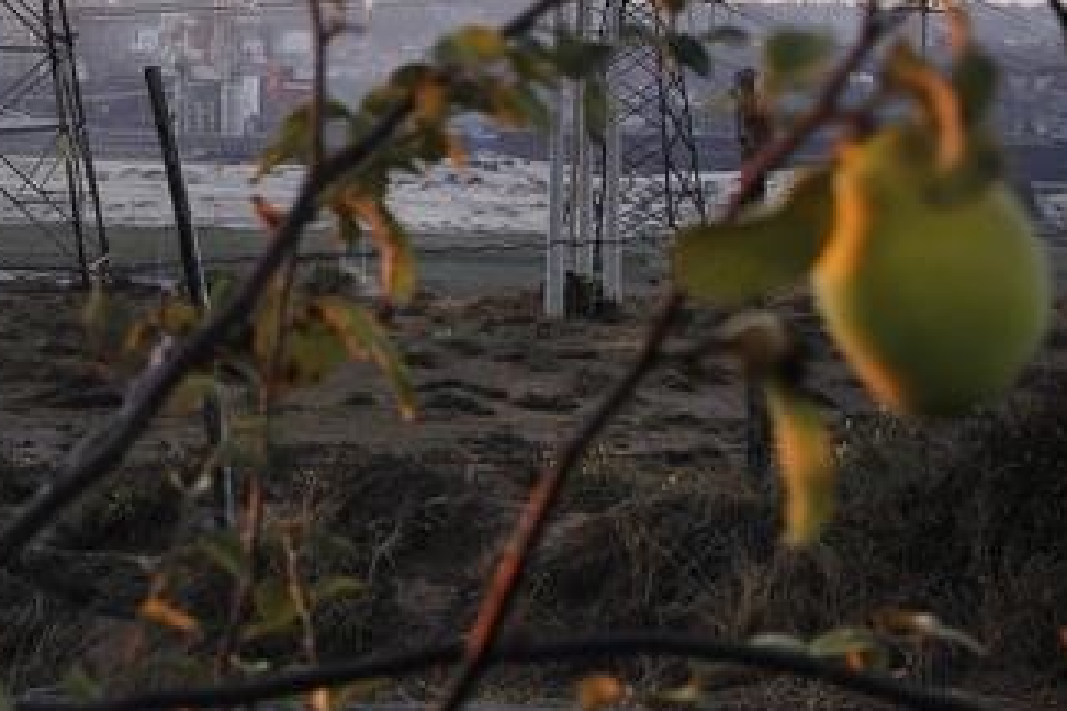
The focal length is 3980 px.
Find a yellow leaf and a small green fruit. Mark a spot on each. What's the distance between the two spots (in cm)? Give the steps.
Yellow leaf: pixel (801, 465), depth ~ 109.6 cm
Small green fruit: pixel (930, 278), depth ~ 101.2 cm
Offset in the image plane ~ 6.0 cm
Depth offset = 109.6 - 101.2 = 8.4 cm
Straight-line distance = sqrt(offset in the image plane**2 + depth offset**2) = sqrt(6.0**2 + 8.4**2) = 10.3 cm
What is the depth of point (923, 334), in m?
1.014
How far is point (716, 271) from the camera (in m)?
1.089
